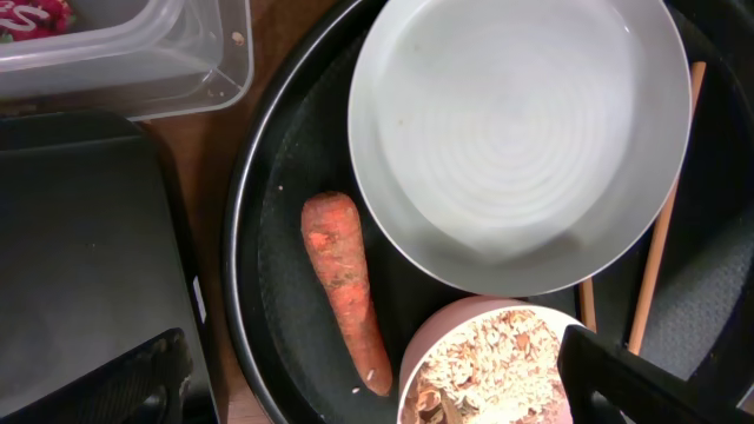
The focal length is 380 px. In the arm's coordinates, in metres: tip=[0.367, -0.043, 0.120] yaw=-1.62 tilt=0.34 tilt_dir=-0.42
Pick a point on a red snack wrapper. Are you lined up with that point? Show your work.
Red snack wrapper: at (32, 18)
Spot straight below the gripper: (352, 253)
Error right in the picture ≈ -0.145 m
Error up in the picture ≈ 0.109 m
Picture right, in the arm's axes = (cos(yaw), sin(yaw)) = (cos(-1.62), sin(-1.62)) = (-0.049, -0.999)
Picture up, in the arm's axes = (-sin(yaw), cos(yaw)) = (0.999, -0.049)
Move = error right × picture right + error up × picture up = -0.145 × (-0.049, -0.999) + 0.109 × (0.999, -0.049) = (0.116, 0.140) m
Target = tip + move = (0.367, -0.043) + (0.116, 0.140) = (0.483, 0.097) m
Distance to move = √(0.116² + 0.140²) = 0.182 m
Lined up (within 0.02 m)? 0.182 ≥ 0.02, so no
